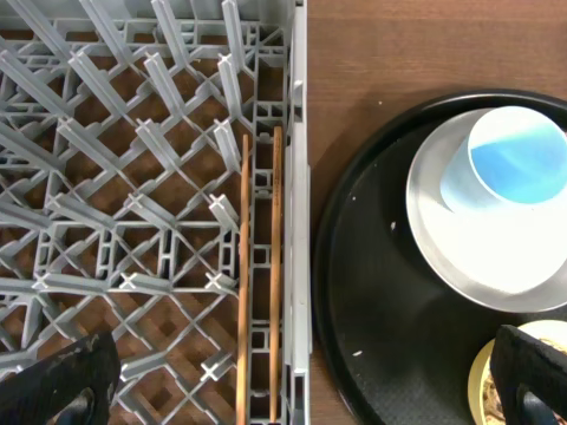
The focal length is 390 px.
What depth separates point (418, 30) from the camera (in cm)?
39.8

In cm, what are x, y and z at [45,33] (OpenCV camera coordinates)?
(-20.0, -15.1, 33.4)

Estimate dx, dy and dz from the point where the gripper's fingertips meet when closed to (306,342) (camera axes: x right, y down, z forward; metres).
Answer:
(0.008, 0.042, 0.128)

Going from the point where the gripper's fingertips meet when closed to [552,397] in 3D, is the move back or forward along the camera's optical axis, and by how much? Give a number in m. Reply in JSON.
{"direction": "back", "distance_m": 0.025}

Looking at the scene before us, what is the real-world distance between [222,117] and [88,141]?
0.122 metres

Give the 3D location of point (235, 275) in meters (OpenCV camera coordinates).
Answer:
(-0.039, 0.052, 0.321)

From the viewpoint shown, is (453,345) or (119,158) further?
(119,158)

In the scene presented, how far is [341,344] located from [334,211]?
0.111 m

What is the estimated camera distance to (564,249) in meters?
0.332

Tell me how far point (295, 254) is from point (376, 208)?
5.32 inches

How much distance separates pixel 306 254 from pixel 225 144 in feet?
0.352

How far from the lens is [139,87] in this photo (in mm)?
358

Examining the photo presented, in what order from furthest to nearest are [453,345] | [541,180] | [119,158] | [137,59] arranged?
[137,59], [119,158], [453,345], [541,180]

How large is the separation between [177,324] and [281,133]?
7.27 inches

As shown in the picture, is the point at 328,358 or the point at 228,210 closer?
the point at 228,210

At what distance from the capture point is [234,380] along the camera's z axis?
0.312 meters

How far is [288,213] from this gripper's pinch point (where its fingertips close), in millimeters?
194

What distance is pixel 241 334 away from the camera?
0.977ft

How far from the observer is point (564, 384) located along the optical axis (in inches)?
2.63

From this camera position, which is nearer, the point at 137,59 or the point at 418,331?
the point at 418,331

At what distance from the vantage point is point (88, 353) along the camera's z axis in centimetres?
8.5

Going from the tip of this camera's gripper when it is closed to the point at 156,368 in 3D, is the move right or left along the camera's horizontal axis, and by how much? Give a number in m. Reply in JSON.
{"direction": "left", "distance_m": 0.099}

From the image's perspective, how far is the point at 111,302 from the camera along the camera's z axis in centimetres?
31.7

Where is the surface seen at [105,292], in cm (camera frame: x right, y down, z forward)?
(-14.2, 6.4, 31.6)

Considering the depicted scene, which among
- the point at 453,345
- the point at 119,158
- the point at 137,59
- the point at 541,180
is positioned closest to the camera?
the point at 541,180

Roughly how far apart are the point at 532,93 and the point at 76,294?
0.447m

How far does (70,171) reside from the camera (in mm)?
354
